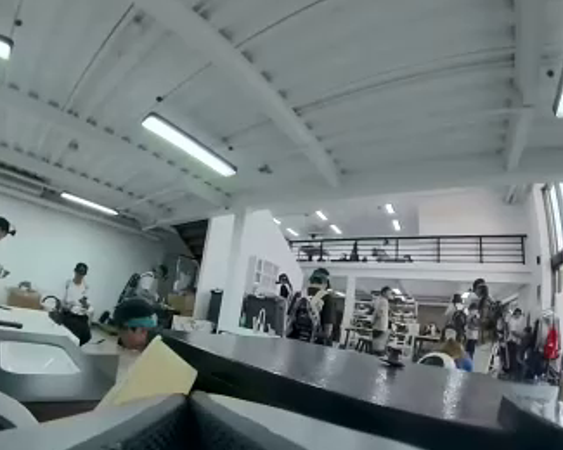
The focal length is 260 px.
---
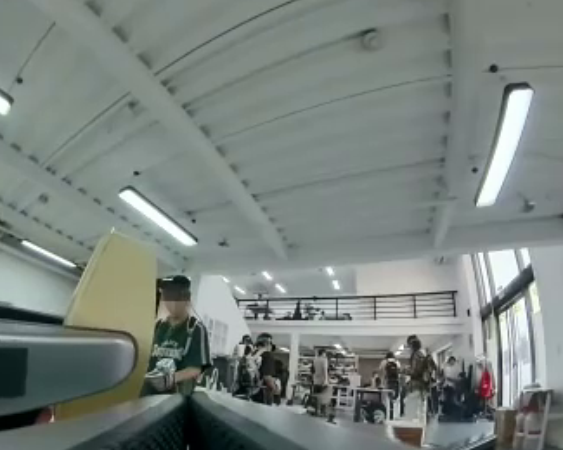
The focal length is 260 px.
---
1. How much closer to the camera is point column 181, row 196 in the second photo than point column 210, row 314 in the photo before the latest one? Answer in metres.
1.25 m
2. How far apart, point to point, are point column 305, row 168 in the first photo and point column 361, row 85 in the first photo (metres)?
1.57 m
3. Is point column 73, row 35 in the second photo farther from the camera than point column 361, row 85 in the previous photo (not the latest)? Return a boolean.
False
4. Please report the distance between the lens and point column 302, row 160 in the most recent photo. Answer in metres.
2.70 m
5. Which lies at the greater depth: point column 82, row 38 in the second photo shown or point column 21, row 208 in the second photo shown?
Point column 21, row 208 in the second photo shown
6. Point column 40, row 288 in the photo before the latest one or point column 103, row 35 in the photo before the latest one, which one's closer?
Point column 103, row 35 in the photo before the latest one
